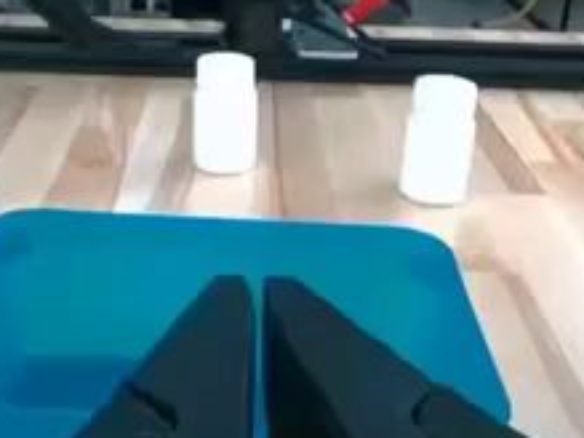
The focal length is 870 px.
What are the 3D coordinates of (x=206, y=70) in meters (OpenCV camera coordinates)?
(-0.054, -0.093, 0.537)

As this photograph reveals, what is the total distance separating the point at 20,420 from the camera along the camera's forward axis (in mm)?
252

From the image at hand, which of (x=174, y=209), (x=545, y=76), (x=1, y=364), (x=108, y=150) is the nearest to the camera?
(x=1, y=364)

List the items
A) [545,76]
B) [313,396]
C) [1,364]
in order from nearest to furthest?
[313,396] → [1,364] → [545,76]

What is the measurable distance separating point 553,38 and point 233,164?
0.42 metres

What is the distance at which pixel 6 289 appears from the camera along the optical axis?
1.145 feet

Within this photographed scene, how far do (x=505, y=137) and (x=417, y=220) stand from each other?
153 mm

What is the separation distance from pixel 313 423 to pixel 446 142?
0.45m

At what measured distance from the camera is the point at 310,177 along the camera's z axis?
22.02 inches

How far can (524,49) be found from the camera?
2.552 ft

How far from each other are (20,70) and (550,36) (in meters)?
0.49

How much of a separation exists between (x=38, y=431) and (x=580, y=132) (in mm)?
507

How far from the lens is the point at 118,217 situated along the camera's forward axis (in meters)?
0.35

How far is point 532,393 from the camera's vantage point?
384 millimetres

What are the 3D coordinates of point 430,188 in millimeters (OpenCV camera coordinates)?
(81, -19, 531)

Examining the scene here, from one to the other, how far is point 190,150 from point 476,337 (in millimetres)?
320

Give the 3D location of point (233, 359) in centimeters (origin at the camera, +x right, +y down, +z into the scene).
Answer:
(-0.6, 1.3, 8.1)

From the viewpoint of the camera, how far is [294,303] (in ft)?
0.32

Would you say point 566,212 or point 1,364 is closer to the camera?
point 1,364

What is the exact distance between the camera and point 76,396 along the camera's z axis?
342 mm

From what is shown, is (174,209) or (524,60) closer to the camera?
(174,209)

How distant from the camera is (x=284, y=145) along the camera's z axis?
1.981ft

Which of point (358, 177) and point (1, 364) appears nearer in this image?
point (1, 364)
